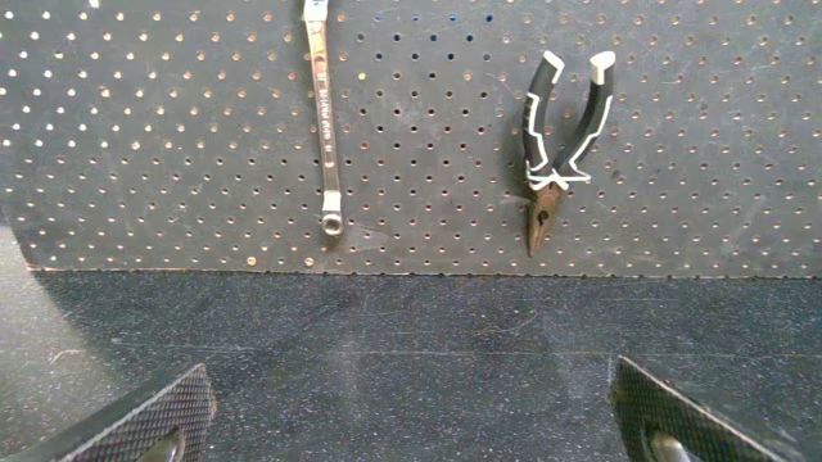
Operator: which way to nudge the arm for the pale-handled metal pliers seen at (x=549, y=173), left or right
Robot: right
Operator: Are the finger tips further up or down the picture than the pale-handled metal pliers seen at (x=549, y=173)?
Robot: down
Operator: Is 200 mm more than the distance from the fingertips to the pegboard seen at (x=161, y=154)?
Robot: no
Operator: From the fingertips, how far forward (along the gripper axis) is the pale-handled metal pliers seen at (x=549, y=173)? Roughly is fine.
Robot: 23 cm
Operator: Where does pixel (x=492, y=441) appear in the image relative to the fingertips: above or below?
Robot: below
